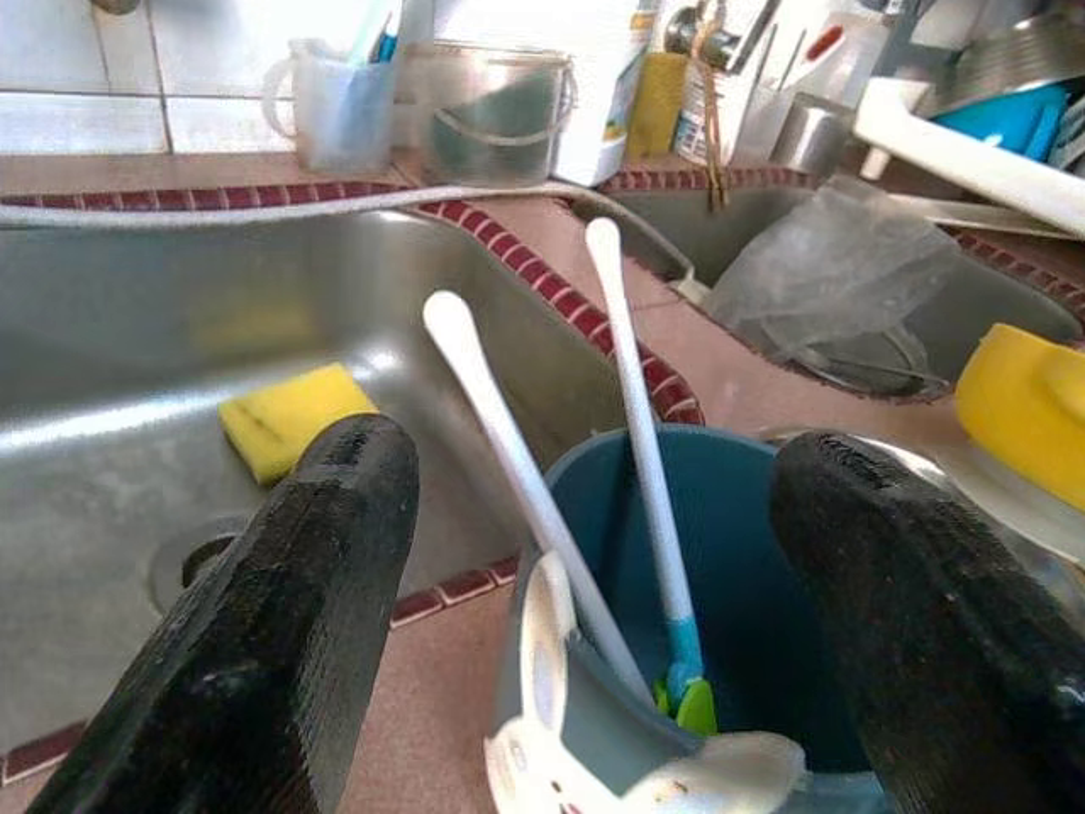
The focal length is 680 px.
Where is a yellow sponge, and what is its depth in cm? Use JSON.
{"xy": [300, 419], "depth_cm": 47.4}
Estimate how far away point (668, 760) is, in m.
0.107
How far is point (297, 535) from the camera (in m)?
0.069
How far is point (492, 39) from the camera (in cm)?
54.6
